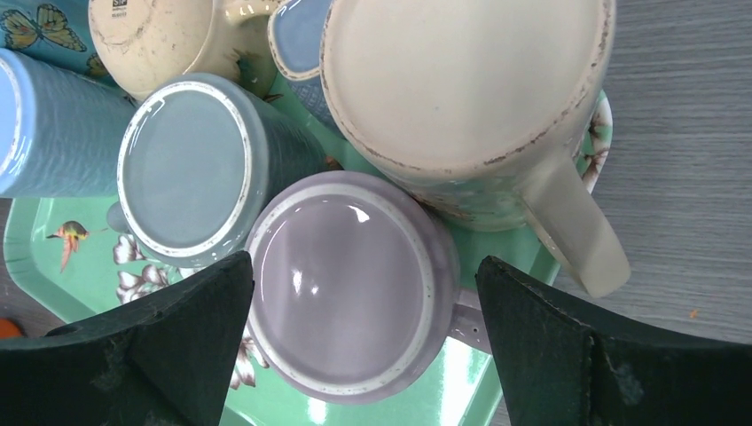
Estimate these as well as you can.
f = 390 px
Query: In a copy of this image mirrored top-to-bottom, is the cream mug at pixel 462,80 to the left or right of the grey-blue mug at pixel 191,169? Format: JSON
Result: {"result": "right"}
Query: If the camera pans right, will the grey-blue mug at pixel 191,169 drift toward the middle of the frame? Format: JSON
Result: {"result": "no"}
